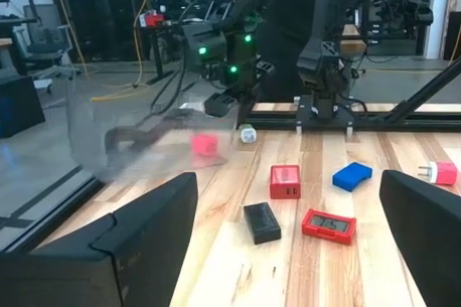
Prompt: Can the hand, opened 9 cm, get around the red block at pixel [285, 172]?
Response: yes

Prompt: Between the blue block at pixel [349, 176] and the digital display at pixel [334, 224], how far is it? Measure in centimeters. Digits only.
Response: 12.2

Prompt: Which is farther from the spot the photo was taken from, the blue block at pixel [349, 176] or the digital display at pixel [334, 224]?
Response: blue block

